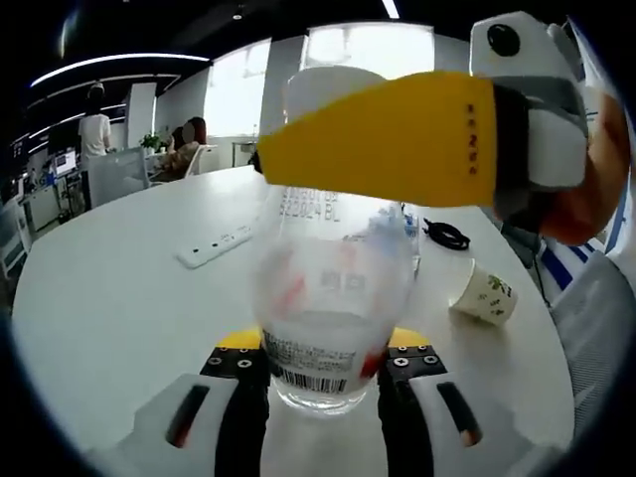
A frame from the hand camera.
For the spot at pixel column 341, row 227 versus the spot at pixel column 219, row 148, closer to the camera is the spot at pixel column 341, row 227.
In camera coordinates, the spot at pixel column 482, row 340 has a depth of 17.5 cm.
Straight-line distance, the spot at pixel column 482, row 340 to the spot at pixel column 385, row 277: 23.4 cm.
